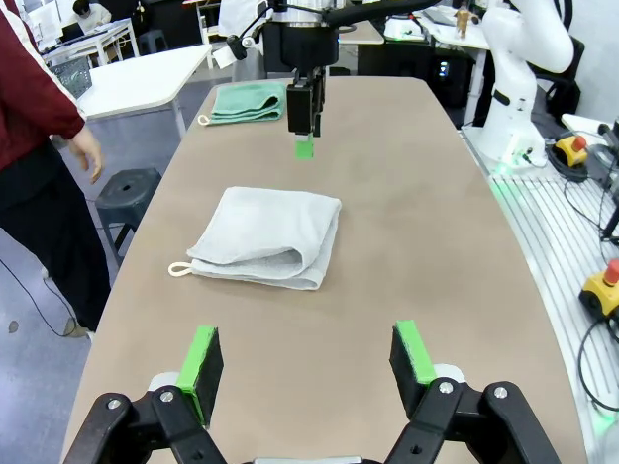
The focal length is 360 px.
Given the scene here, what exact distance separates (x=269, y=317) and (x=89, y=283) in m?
0.810

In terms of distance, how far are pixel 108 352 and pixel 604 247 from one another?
0.992m

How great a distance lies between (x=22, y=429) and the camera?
3.279ft

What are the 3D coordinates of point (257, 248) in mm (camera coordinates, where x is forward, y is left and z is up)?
(496, 73, -23)

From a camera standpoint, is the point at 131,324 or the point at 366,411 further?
the point at 131,324

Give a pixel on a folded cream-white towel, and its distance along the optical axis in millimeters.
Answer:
(263, 239), 510 millimeters

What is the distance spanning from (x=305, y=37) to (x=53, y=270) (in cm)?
91.5

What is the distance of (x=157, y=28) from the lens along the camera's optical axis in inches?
128.46

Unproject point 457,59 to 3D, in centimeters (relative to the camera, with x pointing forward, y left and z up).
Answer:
(194.9, -92.5, 108.3)

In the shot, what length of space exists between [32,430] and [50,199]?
1.094m

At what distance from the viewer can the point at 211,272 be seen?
468 millimetres

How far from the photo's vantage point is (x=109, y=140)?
8.510ft

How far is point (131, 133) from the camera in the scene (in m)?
2.660

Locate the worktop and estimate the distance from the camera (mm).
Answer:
(406, 291), 438 mm

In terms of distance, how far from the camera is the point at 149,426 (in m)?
0.085

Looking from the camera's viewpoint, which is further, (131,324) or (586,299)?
(586,299)

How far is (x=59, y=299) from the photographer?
1498mm

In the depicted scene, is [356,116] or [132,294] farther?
[356,116]

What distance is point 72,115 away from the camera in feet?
2.024
